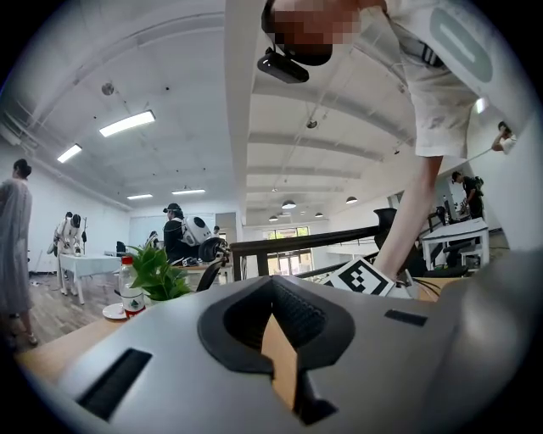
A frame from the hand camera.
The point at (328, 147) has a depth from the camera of 12 feet.
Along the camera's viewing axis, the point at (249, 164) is 15 feet out.
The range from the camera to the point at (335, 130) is 10 feet.
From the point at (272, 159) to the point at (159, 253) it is 15 feet.
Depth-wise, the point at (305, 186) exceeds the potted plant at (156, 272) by 20 feet.
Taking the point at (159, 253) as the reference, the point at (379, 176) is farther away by 15 feet.
